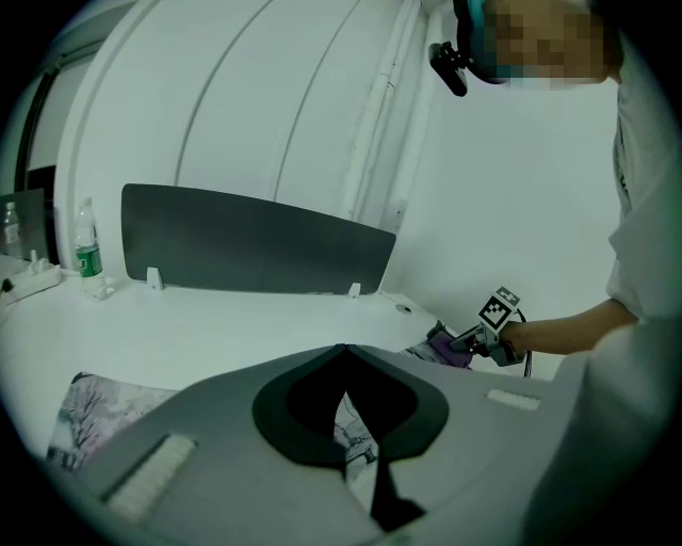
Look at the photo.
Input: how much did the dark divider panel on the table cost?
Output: i can't tell its price from the photo.
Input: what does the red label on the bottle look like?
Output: the label on the bottle is actually green, not red.
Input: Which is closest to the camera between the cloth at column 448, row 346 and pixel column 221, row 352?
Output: Pixel column 221, row 352
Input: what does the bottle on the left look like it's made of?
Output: clear plastic
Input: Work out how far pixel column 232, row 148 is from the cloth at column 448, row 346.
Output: 31.5 inches
